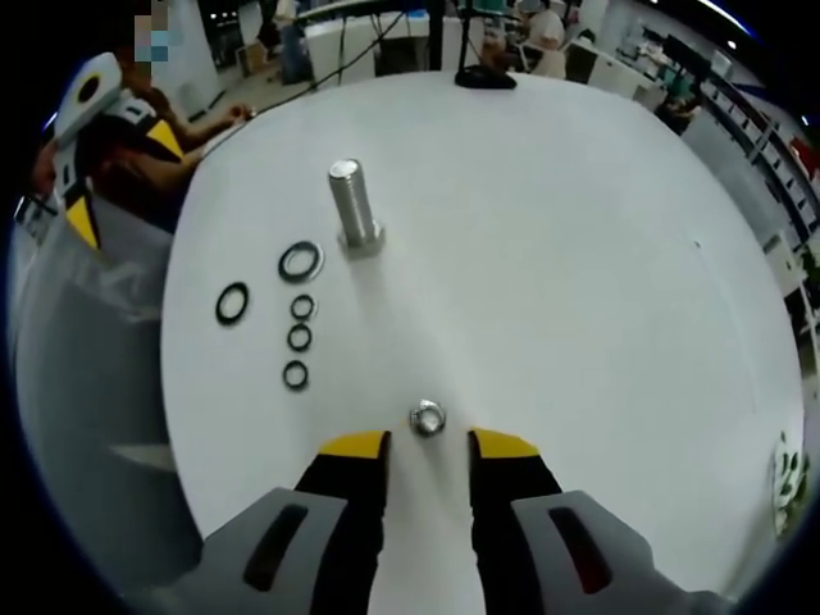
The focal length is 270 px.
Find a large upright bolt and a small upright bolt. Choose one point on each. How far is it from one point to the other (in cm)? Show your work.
Large upright bolt: pixel (351, 204), depth ≈ 14.2 cm
Small upright bolt: pixel (428, 418), depth ≈ 14.0 cm
Offset in the image plane ≈ 12.6 cm
Depth offset = 14.2 − 14.0 = 0.2 cm
Total distance = √(offset in the image plane² + depth offset²) = √(12.6² + 0.2²) = 12.6 cm
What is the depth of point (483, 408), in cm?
14.2
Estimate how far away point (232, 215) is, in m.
0.206
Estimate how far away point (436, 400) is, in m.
0.145
